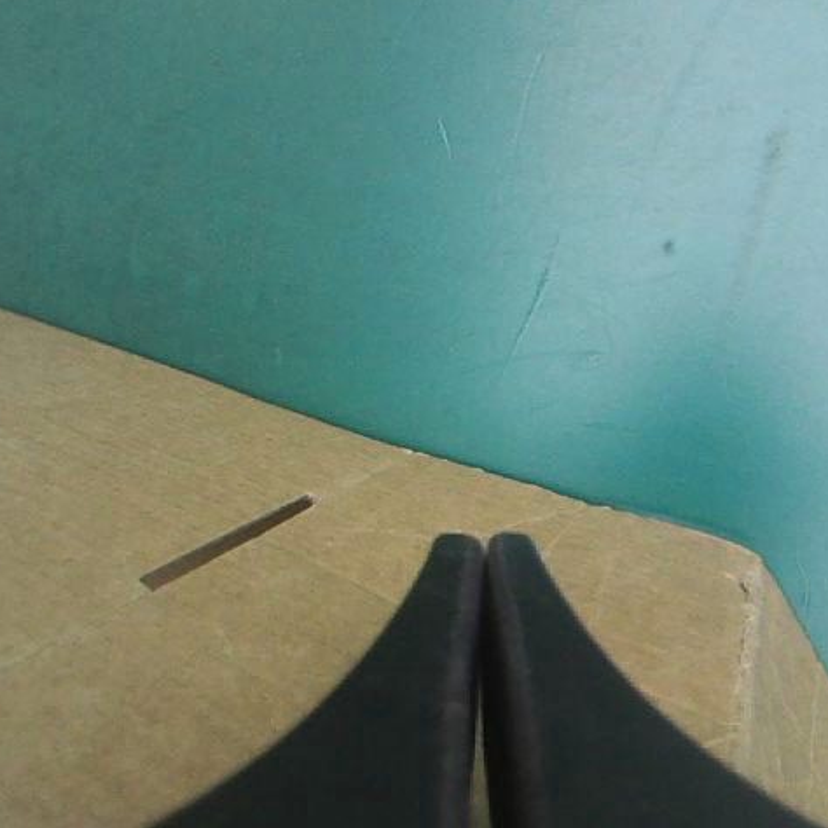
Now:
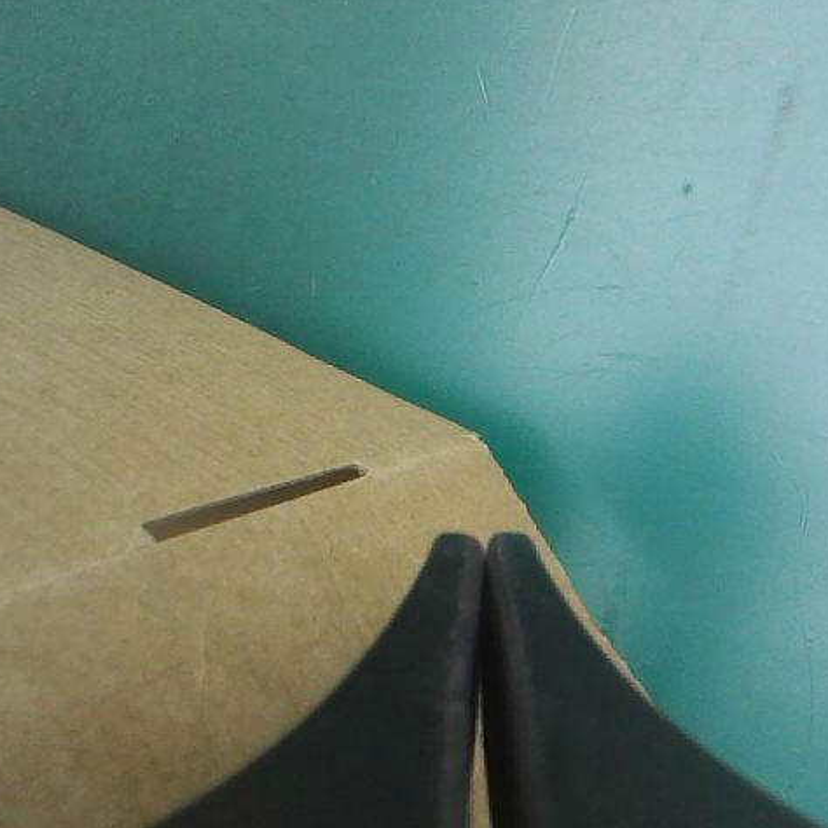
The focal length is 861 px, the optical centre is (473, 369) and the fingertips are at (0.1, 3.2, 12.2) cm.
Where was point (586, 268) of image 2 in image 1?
[562, 333]
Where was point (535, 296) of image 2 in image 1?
[509, 363]
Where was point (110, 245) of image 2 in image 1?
[65, 317]
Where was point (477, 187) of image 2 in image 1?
[444, 248]
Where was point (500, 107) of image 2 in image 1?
[465, 161]
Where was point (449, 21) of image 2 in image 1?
[408, 75]
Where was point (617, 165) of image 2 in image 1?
[591, 222]
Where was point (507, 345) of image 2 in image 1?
[483, 415]
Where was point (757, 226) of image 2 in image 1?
[746, 285]
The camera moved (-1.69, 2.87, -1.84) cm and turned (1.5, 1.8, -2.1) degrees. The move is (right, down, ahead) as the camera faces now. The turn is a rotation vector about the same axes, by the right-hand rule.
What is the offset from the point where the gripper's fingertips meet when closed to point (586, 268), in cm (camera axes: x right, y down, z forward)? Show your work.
Same point in image 1: (562, 333)
Lens distortion: small
With the camera's turn undone = (562, 333) rotated by (-1.5, -1.8, 2.1) degrees = (536, 358)
Disparity in y = 358 − 268 = 90 px
Pixels from centre = 358 − 369 = -11 px
Depth = (focal length × move down − pixels from centre × move ahead) / disparity = (861 × 2.87 − (-11) × (-1.84)) / 90 = (2471.07 − 20.24) / 90 = 2450.83 / 90 = 27.2 cm
Right of the camera = (x − centre x) × depth / focal length = (586 − 473) × 27.2 / 861 = 3.6 cm
Down from the camera = (y − centre y) × depth / focal length = (268 − 369) × 27.2 / 861 = -3.2 cm
Offset = (right, down, depth) − fingertips = (3.6, -3.2, 27.2) − (0.1, 3.2, 12.2) = (3.5, -6.4, 15.0) cm
Between the fingers? no
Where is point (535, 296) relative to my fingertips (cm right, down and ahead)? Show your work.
Same point in image 1: (509, 363)
Lens distortion: small
With the camera's turn undone = (509, 363) rotated by (-1.5, -1.8, 2.1) degrees = (482, 386)
Disparity in y = 386 − 296 = 90 px
Pixels from centre = 386 − 369 = 17 px
Depth = (focal length × move down − pixels from centre × move ahead) / disparity = (861 × 2.87 − 17 × (-1.84)) / 90 = (2471.07 − (-31.28)) / 90 = 2502.35 / 90 = 27.8 cm
Right of the camera = (x − centre x) × depth / focal length = (535 − 473) × 27.8 / 861 = 2.0 cm
Down from the camera = (y − centre y) × depth / focal length = (296 − 369) × 27.8 / 861 = -2.4 cm
Offset = (right, down, depth) − fingertips = (2.0, -2.4, 27.8) − (0.1, 3.2, 12.2) = (1.9, -5.6, 15.6) cm
Between the fingers? no
